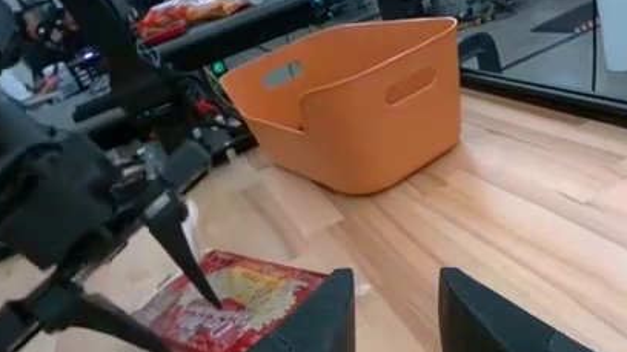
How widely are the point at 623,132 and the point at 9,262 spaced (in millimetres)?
719

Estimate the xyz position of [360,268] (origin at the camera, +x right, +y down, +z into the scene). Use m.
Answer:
(0.037, 0.072, 0.384)

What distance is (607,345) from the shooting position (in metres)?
0.245

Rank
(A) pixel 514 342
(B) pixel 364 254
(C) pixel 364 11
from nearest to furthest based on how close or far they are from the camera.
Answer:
(A) pixel 514 342 → (B) pixel 364 254 → (C) pixel 364 11

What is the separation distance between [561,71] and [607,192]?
2715mm

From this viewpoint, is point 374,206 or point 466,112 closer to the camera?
point 374,206

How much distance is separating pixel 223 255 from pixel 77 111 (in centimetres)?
67.7

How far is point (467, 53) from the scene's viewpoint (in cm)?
69.8

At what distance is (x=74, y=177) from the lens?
0.290 metres

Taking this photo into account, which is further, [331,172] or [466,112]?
[466,112]

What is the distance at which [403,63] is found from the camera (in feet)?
1.468

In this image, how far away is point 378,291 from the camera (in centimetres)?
35.2

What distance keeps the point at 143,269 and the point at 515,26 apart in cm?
375.0

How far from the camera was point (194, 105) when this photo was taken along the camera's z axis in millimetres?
739

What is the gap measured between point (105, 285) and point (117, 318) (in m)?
0.201

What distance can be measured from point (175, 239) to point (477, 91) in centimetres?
45.1

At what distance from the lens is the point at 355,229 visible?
1.432 ft

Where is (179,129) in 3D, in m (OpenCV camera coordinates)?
(-0.185, -0.063, 0.712)

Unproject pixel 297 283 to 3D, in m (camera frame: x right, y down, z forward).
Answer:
(-0.011, 0.079, 0.365)

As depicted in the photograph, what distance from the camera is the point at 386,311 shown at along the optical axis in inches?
12.96

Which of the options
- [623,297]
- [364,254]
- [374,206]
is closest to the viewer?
[623,297]

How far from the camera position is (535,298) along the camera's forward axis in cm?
29.1

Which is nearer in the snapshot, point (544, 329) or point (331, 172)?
point (544, 329)
